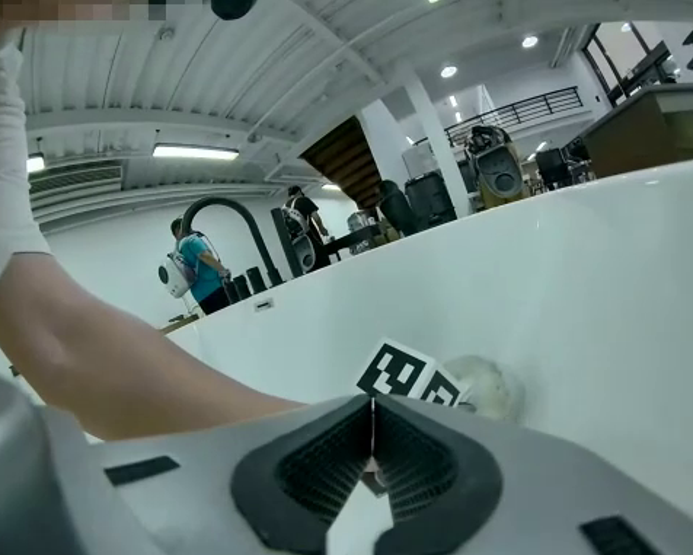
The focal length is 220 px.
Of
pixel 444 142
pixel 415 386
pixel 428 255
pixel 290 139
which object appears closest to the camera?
pixel 415 386

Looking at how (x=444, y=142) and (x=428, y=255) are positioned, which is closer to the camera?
(x=428, y=255)

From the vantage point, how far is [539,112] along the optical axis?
4.62m

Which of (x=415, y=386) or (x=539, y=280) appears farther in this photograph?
(x=539, y=280)

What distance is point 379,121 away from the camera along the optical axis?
11.013 feet

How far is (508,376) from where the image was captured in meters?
0.26

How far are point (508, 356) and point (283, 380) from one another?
589 millimetres

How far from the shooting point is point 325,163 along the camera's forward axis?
3.99 m

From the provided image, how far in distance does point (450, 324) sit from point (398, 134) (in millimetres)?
4976

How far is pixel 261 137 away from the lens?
2.58 meters

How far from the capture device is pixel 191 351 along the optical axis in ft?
3.17

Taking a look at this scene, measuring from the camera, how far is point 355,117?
309.9cm

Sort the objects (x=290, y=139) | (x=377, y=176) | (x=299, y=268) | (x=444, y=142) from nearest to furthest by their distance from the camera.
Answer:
(x=299, y=268) → (x=444, y=142) → (x=290, y=139) → (x=377, y=176)

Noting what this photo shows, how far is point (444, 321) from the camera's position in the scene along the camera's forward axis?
32.4 centimetres

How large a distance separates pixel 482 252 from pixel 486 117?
9.14m

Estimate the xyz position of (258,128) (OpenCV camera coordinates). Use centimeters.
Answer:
(-127.0, -205.5, 269.0)

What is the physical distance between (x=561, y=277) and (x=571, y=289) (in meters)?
0.02

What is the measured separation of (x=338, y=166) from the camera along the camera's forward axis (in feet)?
13.32

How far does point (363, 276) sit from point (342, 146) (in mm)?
3999

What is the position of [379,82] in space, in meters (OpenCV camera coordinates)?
(0.344, -2.530, 2.287)

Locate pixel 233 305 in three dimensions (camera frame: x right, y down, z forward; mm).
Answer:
(-398, 94, 739)

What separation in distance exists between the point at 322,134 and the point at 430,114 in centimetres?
171.5

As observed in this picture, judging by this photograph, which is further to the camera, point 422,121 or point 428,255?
point 422,121
